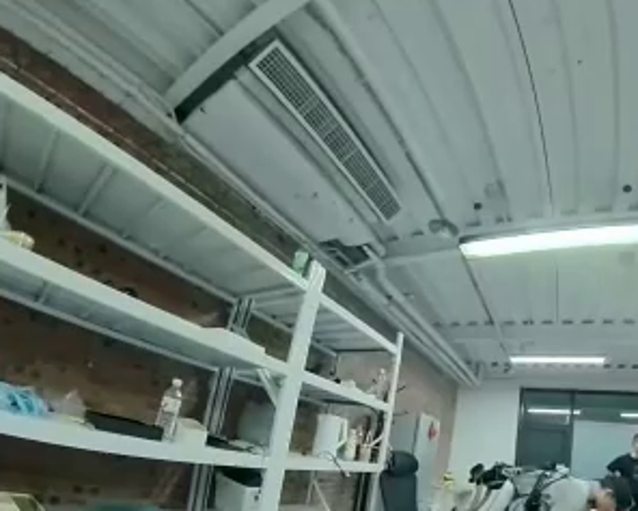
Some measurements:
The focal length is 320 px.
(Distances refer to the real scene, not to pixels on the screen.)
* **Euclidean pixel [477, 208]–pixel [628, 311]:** 2.14 m.
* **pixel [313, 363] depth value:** 2.32 m.
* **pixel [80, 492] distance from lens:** 1.04 m.
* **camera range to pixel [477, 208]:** 2.17 m.
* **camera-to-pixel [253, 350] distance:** 1.24 m.
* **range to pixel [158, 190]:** 1.08 m.
